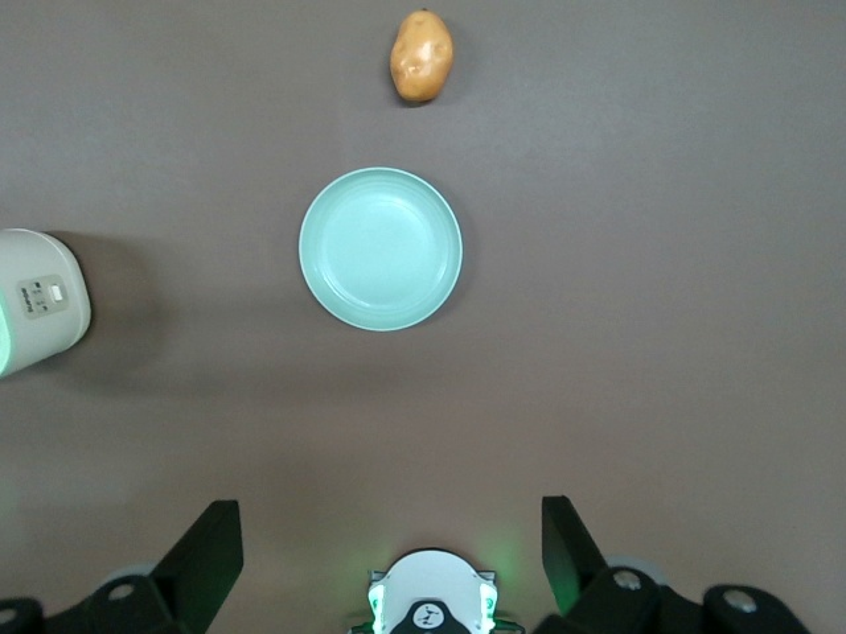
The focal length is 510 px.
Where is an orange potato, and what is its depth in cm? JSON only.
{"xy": [421, 54], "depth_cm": 53.8}
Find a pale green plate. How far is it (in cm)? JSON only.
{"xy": [381, 247], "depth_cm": 63.4}
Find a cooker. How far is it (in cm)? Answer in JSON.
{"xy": [41, 311], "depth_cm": 56.5}
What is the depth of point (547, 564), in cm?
12.9
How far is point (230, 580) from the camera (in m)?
0.131
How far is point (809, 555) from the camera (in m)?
0.729
